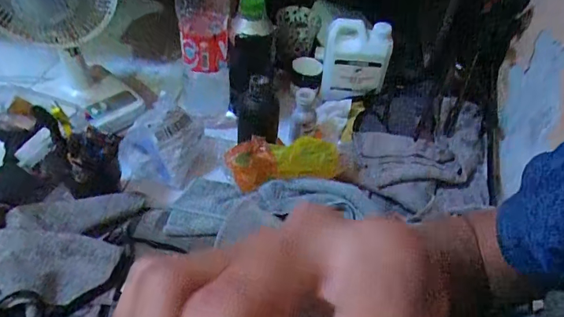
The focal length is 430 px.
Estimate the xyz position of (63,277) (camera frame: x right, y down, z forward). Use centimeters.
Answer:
(-26.2, 14.3, 51.4)

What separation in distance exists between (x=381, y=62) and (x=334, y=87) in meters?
0.104

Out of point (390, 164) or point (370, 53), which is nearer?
point (390, 164)

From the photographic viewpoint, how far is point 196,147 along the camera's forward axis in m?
0.717

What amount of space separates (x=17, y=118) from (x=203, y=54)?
33.4 centimetres

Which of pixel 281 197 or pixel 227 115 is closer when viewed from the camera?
pixel 281 197

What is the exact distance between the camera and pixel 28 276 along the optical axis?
505 millimetres

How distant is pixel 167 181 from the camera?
69.8 centimetres

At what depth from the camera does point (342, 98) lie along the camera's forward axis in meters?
0.871

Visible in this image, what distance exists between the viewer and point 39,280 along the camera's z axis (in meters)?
0.505

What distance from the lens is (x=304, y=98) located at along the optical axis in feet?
2.459

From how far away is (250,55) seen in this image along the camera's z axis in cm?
75.6

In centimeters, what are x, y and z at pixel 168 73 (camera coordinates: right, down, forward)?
(-22.2, -16.6, 83.8)

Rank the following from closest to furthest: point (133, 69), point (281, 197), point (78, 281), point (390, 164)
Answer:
1. point (78, 281)
2. point (281, 197)
3. point (390, 164)
4. point (133, 69)

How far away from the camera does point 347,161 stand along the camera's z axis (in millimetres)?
665

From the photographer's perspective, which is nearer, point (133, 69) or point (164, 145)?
point (164, 145)

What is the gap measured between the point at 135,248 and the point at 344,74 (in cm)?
50.0

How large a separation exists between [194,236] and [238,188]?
0.106m

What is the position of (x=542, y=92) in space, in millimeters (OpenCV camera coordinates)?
(432, -109, 710)

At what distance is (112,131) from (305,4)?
46.7 cm

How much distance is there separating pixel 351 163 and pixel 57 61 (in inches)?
20.76

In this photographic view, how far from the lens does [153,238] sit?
57.3 centimetres

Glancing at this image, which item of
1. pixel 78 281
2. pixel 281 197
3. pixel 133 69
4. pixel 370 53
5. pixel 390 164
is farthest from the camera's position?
pixel 133 69
